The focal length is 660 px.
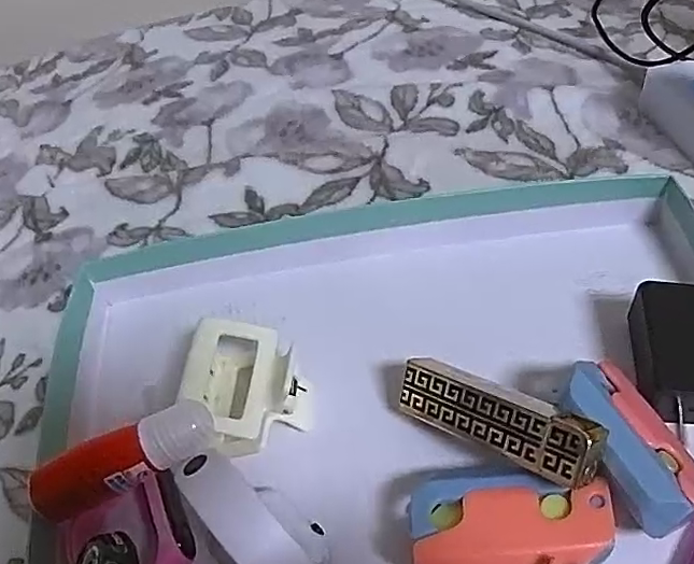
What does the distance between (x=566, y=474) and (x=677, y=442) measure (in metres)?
0.051

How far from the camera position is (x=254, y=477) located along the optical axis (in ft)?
0.820

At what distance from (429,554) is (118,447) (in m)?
0.112

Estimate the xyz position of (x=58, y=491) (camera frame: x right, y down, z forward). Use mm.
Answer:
(-105, 72, 214)

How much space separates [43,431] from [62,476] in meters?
0.040

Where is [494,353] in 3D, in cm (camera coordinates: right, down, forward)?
(6.2, 2.9, 27.3)

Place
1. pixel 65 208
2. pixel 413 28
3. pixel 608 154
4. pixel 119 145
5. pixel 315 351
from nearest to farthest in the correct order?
1. pixel 315 351
2. pixel 608 154
3. pixel 65 208
4. pixel 119 145
5. pixel 413 28

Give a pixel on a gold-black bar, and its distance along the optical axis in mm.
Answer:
[491, 419], 221 mm

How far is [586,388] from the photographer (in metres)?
0.219

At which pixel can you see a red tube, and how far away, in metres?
(93, 479), 0.214 metres

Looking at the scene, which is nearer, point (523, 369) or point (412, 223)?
point (523, 369)

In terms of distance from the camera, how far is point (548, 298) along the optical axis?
288 mm

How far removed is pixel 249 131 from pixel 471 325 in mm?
199

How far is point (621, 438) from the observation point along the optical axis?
0.671ft

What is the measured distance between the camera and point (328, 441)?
25.6 cm

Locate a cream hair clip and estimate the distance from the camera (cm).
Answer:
(238, 386), 25.0 cm

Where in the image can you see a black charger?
(684, 343)

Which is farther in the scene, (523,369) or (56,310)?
(56,310)

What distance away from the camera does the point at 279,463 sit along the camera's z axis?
25.2cm

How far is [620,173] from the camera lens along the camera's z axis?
34.1cm

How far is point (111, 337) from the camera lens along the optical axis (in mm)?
308

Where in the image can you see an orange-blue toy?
[507, 533]

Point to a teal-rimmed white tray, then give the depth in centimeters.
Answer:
[388,214], 30.3 centimeters
